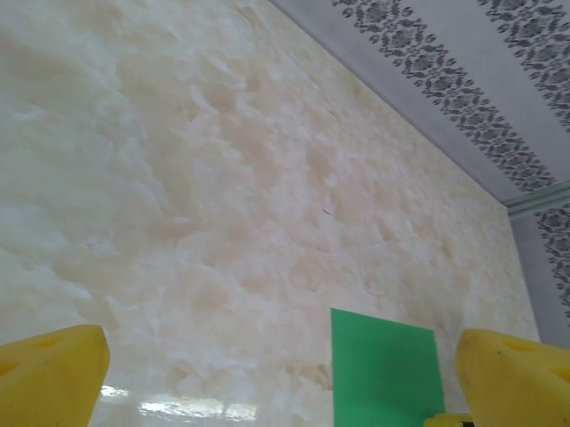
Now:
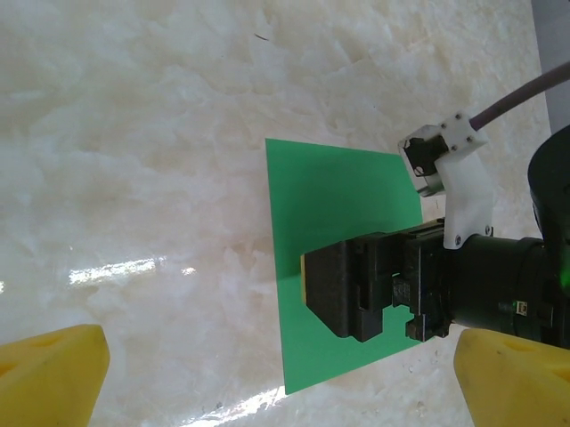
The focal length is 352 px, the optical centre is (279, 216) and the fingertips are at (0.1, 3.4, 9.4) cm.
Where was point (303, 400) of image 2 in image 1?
out of view
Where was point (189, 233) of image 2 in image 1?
[258, 346]
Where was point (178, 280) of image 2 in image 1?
[243, 385]
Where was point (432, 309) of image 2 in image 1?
out of view
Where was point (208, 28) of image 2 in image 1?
[295, 200]
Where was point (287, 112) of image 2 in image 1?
[337, 268]
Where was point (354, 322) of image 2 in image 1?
out of view
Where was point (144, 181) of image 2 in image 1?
[237, 297]
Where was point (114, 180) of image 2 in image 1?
[218, 290]
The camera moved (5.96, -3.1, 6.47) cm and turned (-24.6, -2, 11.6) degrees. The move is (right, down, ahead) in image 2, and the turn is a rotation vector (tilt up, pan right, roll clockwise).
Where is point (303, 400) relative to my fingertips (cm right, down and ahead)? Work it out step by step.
Same point in image 1: out of view, so can't triangulate
Depth ≈ 26.0 cm
Right of the camera ≈ 1.8 cm
Down from the camera ≈ 13.8 cm
Offset = (right, down, depth) − fingertips = (1.8, 13.8, 26.0) − (0.1, 3.4, 9.4) = (1.7, 10.4, 16.6) cm
Is that point where the fingertips would close? no
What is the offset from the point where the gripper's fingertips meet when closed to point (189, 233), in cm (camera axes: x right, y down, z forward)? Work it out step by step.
Same point in image 1: (258, 346)
Lens distortion: small
Without the rotation = (258, 346) rotated by (24.6, 2, -11.6) degrees = (281, 191)
Disparity in x = 281 − 189 = 92 px
Pixels from centre = 281 − 279 = 2 px
Depth = (focal length × move right − pixels from centre × move ahead) ÷ disparity = (352 × 5.96 − 2 × 6.47) ÷ 92 = (2097.92 − 12.94) ÷ 92 = 2084.98 ÷ 92 = 22.7 cm
Right of the camera = (x − centre x) × depth ÷ focal length = (189 − 279) × 22.7 ÷ 352 = -5.8 cm
Down from the camera = (y − centre y) × depth ÷ focal length = (233 − 216) × 22.7 ÷ 352 = 1.1 cm
Offset = (right, down, depth) − fingertips = (-5.8, 1.1, 22.7) − (0.1, 3.4, 9.4) = (-5.9, -2.3, 13.3) cm
Is that point where the fingertips would close? no
